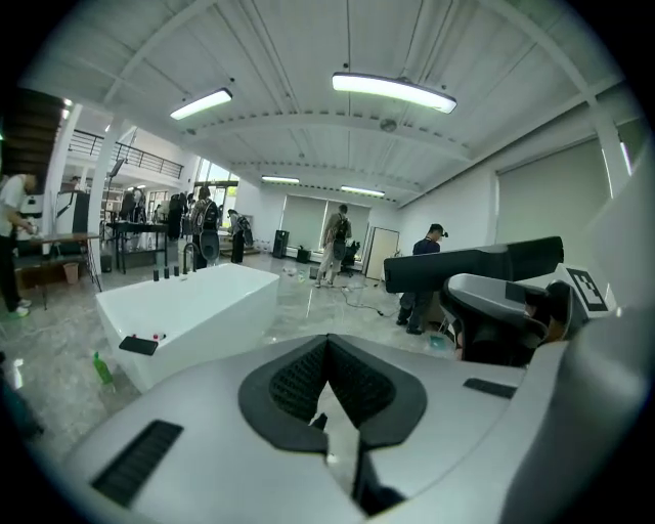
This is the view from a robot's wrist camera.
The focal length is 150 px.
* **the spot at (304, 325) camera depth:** 5.7 feet
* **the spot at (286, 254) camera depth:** 16.7 feet
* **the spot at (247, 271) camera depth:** 5.1 feet
